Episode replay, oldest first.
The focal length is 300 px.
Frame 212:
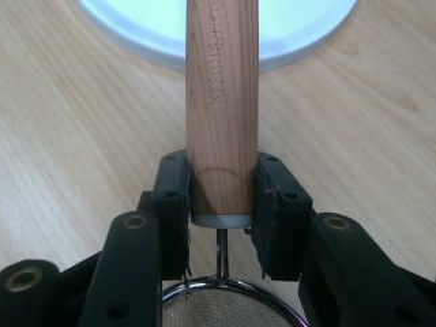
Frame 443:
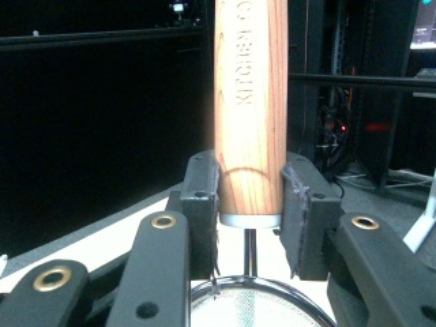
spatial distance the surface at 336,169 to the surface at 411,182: 45 cm.
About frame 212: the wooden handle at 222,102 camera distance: 9 cm.
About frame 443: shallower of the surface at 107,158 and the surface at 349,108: The surface at 107,158.
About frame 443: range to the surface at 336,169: 198 cm.
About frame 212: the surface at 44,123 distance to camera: 15 cm.
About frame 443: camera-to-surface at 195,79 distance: 154 cm.
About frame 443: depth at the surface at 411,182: 182 cm.
